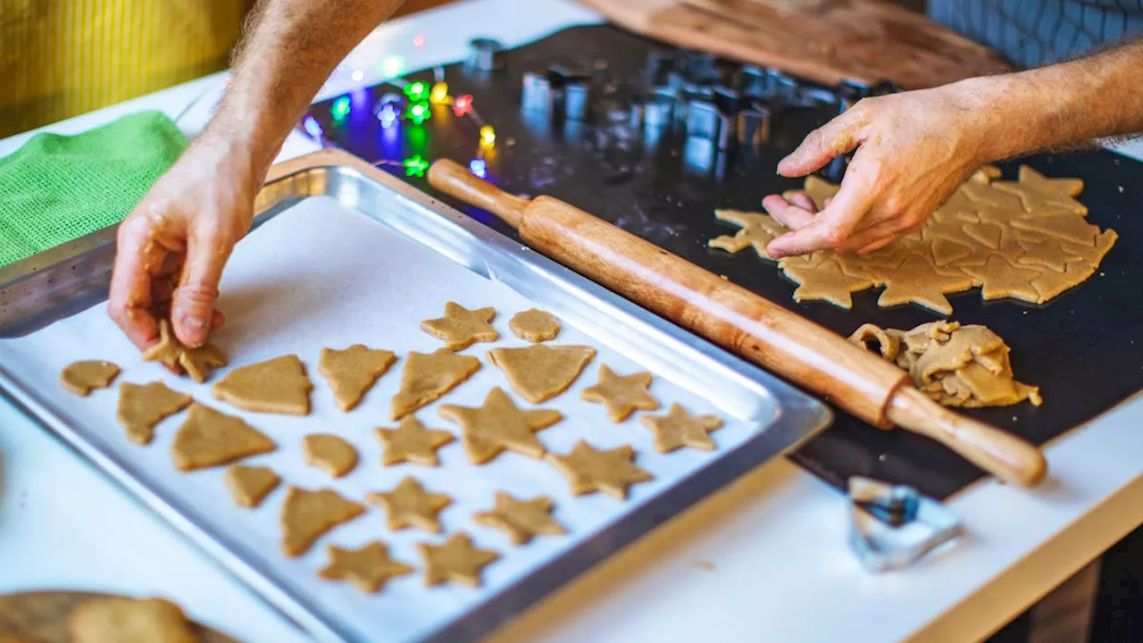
For this image, determine the depth of the wooden rolling pin at (744,324). Roughly is fine.
=> around 103 cm
What distance is there between point (120,533) and the star-shaped cookie at (500,427)? Roughly is fine.
=> around 21 cm
Camera distance of the dough scraps at (955,245)? Roughly is fine.
=> around 119 cm
Please tell me the depth of the star-shaped cookie at (500,427) as seen from the camera. Roughly is fine.
=> around 96 cm
What is the depth value of the rolling pin handle at (970,438)? Roughly is fine.
=> around 94 cm
What's the distance from my viewpoint to point (654,197)? Roughly is fine.
=> around 125 cm
